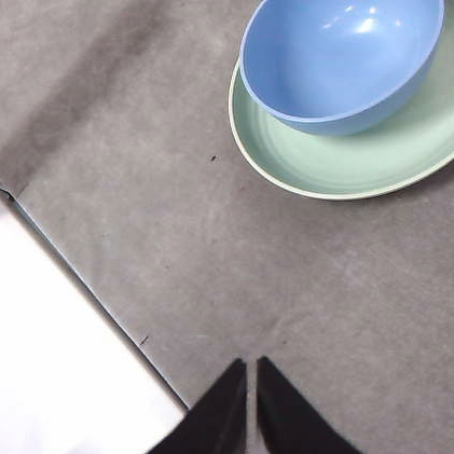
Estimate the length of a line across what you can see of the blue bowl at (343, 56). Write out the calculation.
True size ≈ 12.8 cm
Edge pixels: (239, 67), (427, 67)
Size in the image = 427 - 239 = 188 px
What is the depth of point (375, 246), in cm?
32.7
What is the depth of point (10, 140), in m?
0.516
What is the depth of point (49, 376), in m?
0.400
